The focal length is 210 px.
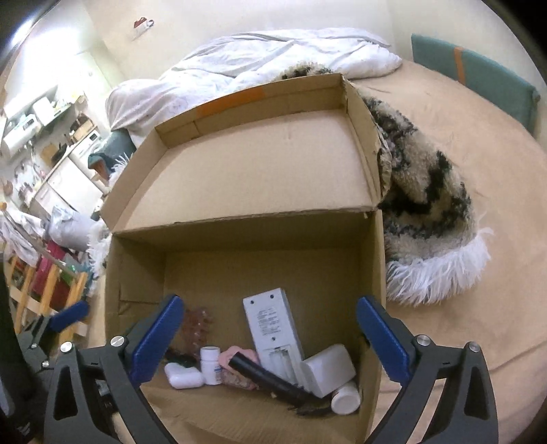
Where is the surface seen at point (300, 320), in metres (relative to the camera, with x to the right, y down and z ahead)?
(0.031, 0.091, 0.212)

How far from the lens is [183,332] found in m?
0.249

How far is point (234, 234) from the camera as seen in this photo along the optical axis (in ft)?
0.619

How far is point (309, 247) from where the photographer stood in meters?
0.221

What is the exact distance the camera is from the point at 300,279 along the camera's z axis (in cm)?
22.5

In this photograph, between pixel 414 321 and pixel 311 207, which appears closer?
pixel 311 207

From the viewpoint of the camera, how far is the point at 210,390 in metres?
0.189

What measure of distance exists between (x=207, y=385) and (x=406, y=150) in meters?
0.350

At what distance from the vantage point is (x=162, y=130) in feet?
0.894

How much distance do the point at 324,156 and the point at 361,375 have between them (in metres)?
0.198

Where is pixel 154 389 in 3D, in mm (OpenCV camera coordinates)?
(-133, 173, 163)

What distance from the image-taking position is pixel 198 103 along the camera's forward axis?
399 mm

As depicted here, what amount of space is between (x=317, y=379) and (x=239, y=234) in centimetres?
15.1

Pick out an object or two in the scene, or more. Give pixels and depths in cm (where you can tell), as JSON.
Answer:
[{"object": "shaggy black-and-cream fur throw", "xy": [427, 205], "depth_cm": 19.3}, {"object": "bed", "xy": [479, 178]}, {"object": "rumpled white duvet", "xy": [274, 58], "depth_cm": 71.5}, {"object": "open cardboard box", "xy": [137, 273], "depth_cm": 23.7}]

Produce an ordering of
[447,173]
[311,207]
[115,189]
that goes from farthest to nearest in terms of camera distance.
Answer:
1. [115,189]
2. [447,173]
3. [311,207]

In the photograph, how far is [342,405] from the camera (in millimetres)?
137

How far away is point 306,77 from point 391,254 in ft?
0.750

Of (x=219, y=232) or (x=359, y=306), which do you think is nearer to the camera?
(x=359, y=306)
